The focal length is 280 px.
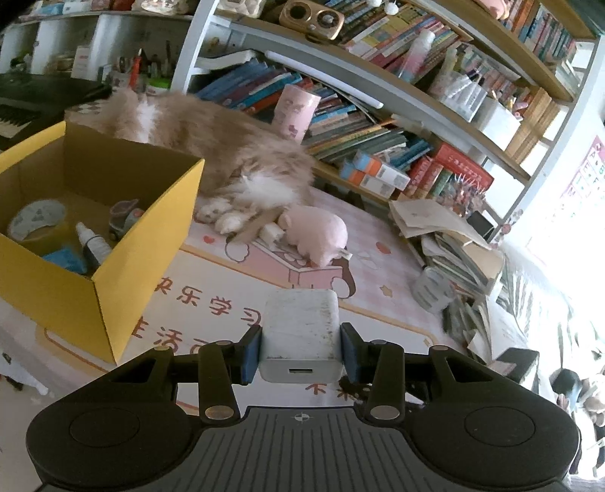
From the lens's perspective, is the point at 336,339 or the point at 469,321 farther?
the point at 469,321

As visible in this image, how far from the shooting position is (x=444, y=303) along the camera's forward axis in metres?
0.471

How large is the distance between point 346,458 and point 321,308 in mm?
92

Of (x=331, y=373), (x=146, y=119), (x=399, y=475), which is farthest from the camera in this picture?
(x=146, y=119)

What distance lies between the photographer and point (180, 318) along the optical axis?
0.911ft

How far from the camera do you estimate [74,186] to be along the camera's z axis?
0.313 m

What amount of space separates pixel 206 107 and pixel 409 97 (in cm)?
51.3

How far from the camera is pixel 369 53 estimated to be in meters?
0.536

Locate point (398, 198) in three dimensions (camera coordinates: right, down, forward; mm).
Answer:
(257, -171, 721)

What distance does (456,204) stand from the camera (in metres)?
0.687

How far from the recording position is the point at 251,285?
0.357 meters

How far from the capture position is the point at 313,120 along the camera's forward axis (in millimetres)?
657

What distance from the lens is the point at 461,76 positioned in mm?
459

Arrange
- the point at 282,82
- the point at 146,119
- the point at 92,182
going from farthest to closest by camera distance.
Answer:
the point at 282,82, the point at 146,119, the point at 92,182

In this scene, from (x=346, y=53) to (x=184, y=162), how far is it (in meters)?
0.476

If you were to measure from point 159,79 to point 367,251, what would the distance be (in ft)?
2.538

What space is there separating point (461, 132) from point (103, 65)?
44.81 inches

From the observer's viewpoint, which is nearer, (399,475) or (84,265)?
(399,475)

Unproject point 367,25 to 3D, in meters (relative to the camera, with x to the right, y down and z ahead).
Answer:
(0.155, -0.571, 0.492)

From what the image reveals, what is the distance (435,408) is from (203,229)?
39.3 cm

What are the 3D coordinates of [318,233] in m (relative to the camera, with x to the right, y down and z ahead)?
(0.021, -0.041, 0.409)

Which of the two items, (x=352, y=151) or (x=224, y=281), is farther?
(x=352, y=151)

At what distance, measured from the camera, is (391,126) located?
678mm
